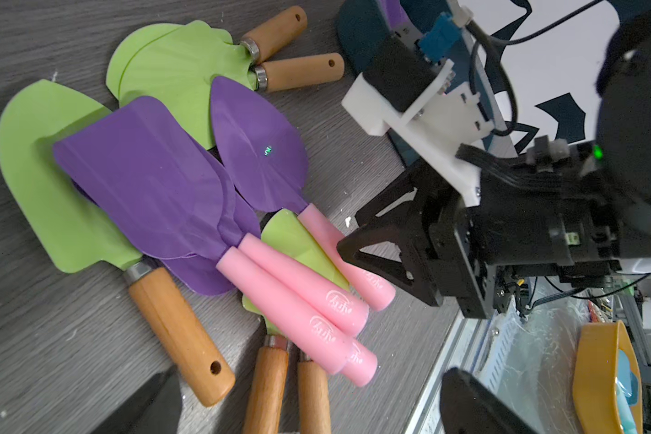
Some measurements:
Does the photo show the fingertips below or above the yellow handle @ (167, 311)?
Below.

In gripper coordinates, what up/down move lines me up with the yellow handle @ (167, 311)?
Down 3.2 centimeters.

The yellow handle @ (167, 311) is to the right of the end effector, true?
Nope.

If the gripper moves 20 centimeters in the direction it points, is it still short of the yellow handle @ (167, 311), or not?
Nope.

